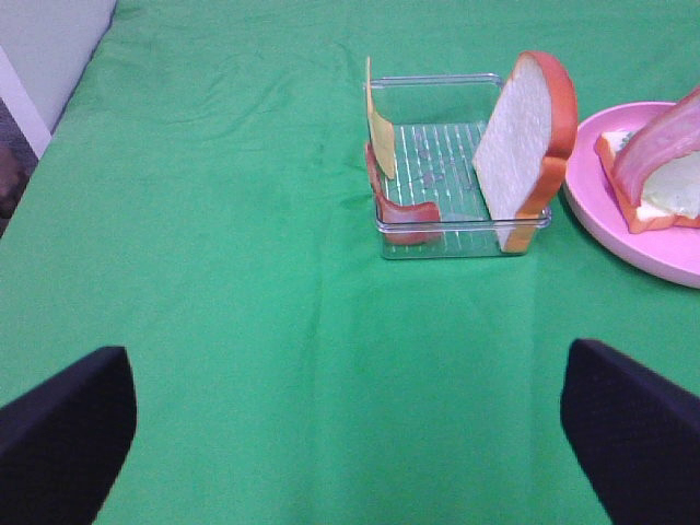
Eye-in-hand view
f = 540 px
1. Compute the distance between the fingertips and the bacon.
Distance from the claw tips to the bacon is estimated at 16.4 inches.
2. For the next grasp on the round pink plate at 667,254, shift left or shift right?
The side of the gripper that the round pink plate is on is the right.
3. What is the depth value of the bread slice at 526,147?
The estimated depth of the bread slice at 526,147 from the camera is 15.7 inches.
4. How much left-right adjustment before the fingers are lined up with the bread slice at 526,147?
The left/right displacement of the bread slice at 526,147 relative to the tool tip is 5.4 inches right.
